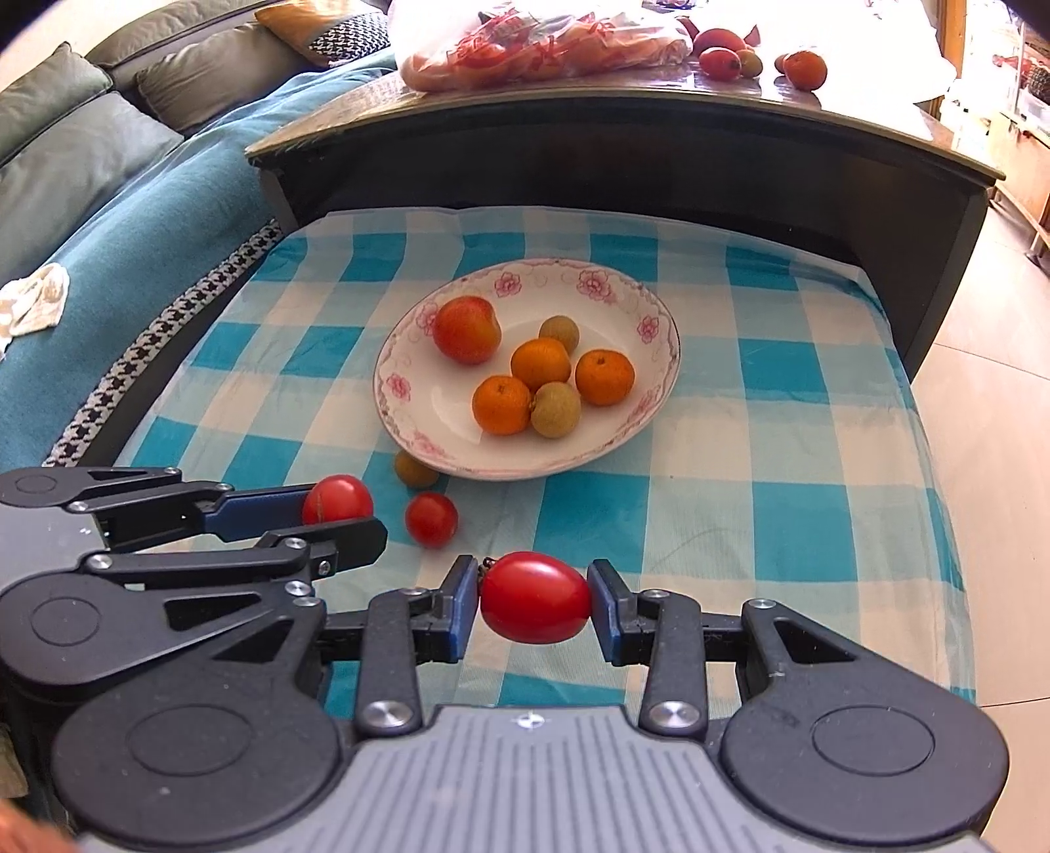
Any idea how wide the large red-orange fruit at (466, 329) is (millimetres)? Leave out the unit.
42
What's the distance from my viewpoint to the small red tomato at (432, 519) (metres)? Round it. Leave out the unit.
0.24
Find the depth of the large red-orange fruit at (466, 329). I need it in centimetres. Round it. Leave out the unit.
29
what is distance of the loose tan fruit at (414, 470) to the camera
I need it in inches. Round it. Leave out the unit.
10
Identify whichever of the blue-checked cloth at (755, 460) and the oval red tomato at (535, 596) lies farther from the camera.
blue-checked cloth
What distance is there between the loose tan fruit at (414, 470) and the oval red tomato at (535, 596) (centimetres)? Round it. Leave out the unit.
16
